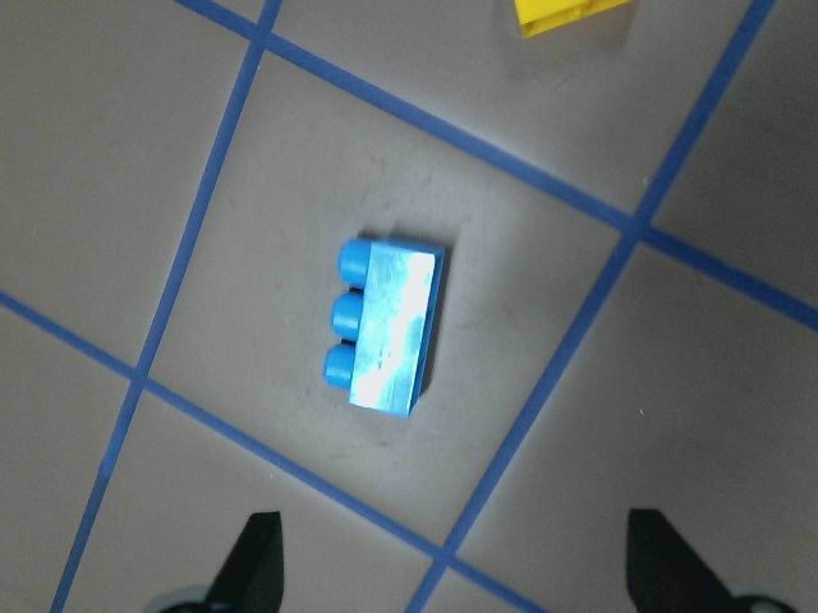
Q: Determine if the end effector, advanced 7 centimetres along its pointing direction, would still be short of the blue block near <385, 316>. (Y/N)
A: Y
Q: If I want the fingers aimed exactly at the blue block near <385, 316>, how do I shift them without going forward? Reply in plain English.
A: In the wrist camera view, aligning the jaws with the blue block near <385, 316> takes a move of 2.7 centimetres to the left and 3.6 centimetres up.
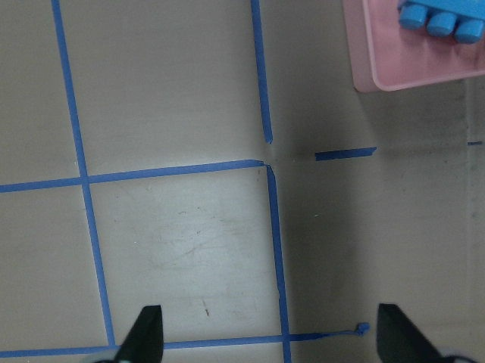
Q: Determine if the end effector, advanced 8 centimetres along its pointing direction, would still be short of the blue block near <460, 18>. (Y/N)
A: Y
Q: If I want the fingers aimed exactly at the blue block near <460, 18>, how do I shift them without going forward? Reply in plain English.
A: In the wrist camera view, aligning the jaws with the blue block near <460, 18> takes a move of 18.8 centimetres to the right and 19.2 centimetres up.
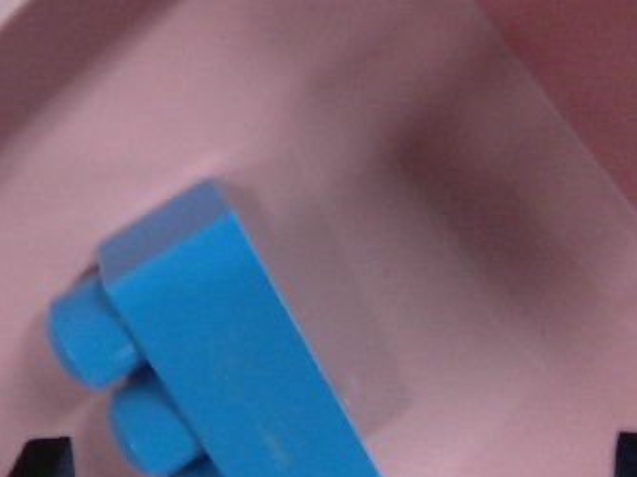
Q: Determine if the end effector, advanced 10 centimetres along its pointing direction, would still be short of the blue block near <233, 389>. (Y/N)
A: N
